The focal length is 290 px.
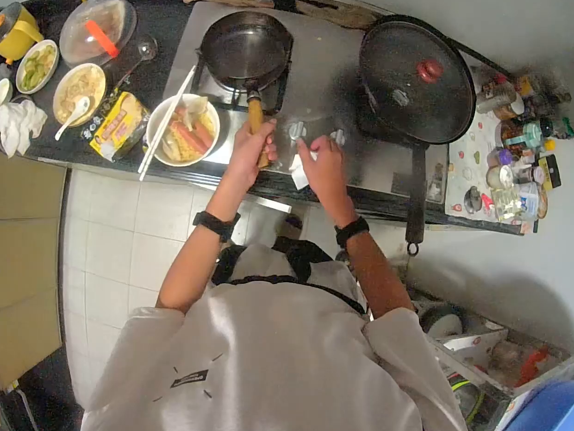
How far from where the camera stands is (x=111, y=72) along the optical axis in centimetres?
56.8

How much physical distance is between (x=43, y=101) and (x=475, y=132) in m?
1.384

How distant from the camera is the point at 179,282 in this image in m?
0.380

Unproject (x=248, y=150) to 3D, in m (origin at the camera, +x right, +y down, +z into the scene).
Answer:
(-0.062, -0.105, 0.446)

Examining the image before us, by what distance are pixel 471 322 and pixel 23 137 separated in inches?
63.83

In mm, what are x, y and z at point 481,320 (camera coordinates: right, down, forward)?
(767, 427, 869)

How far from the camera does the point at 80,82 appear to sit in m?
0.520

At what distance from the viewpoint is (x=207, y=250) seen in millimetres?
418

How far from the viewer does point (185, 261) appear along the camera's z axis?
1.292 ft

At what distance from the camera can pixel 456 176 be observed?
69.2 cm

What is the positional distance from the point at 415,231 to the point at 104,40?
31.90 inches

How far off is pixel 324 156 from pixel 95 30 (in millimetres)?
642

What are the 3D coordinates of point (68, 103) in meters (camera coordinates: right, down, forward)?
(-0.560, -0.279, 0.526)

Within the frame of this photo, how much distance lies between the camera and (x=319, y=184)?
1.734ft

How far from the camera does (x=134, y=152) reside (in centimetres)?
57.7

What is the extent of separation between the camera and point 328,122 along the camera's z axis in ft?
2.047
